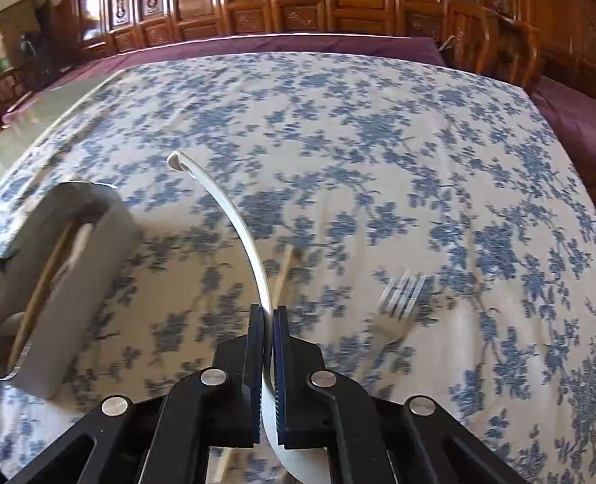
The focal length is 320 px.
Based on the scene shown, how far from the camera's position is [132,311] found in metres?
0.24

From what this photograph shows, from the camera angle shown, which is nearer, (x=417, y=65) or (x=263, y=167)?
(x=263, y=167)

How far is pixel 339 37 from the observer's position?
947 millimetres

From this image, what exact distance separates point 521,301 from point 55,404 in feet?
1.33

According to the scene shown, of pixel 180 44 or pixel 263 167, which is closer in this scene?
pixel 263 167

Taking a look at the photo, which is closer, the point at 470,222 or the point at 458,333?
the point at 458,333

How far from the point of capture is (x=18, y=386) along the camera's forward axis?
0.492 ft

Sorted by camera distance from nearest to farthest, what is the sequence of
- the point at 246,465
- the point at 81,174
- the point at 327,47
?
the point at 246,465, the point at 81,174, the point at 327,47

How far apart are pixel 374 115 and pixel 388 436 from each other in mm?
409

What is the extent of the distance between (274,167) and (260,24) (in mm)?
1094

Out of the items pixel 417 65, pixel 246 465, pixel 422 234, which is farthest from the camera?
pixel 417 65

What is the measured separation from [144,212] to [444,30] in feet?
3.92

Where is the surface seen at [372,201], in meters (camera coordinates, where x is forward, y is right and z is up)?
(0.299, 0.073, 0.039)

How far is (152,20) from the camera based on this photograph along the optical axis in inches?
43.95

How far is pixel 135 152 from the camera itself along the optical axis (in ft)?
1.27

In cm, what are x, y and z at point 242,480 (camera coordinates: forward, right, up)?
(15.8, -3.1, -15.4)

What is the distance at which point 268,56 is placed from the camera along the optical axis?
0.57m

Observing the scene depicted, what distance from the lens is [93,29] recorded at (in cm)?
117.5

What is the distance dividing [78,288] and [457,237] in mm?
334

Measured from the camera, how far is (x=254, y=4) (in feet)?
3.33

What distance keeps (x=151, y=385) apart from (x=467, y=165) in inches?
15.28

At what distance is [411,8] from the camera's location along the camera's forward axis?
2.904 ft

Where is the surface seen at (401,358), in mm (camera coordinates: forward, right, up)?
(205, 75, -83)
